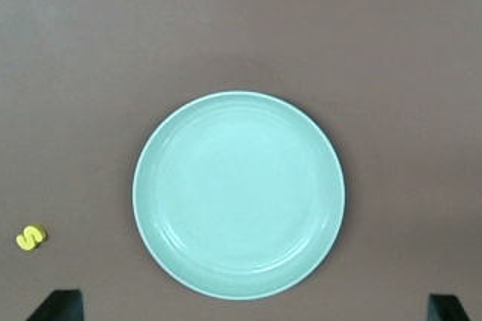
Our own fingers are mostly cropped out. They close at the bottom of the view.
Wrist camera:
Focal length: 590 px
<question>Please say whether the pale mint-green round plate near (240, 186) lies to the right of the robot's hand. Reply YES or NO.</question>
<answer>NO</answer>
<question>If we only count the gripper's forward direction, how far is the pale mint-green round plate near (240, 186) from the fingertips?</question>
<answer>I'd say 0.397 meters.</answer>
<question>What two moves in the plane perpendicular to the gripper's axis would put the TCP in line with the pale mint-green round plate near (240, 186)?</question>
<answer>You'd move 0.042 meters to the left and 0.076 meters down.</answer>
